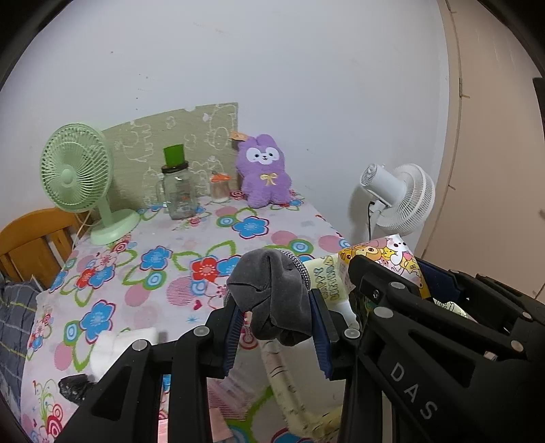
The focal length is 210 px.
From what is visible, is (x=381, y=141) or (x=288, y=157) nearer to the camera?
(x=288, y=157)

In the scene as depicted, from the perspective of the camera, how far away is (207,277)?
334 mm

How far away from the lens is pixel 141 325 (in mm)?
244

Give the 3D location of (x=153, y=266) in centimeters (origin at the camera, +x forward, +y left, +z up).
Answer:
(35.3, 23.3, -5.5)

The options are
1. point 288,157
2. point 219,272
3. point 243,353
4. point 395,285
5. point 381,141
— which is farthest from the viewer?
point 381,141

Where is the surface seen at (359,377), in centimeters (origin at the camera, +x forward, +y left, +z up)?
(5.0, -2.6, -4.2)

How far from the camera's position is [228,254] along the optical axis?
386 millimetres

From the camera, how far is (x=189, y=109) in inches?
18.78

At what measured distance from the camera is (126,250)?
395mm

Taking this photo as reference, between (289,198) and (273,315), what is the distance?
0.49m

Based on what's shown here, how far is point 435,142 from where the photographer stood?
783mm

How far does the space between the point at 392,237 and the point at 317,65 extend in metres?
0.67

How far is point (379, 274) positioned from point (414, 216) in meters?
0.62

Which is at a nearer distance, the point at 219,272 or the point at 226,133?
the point at 219,272

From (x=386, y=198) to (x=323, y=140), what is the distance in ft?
0.96

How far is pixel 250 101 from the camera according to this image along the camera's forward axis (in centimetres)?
51.6

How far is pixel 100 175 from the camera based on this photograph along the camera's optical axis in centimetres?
32.3
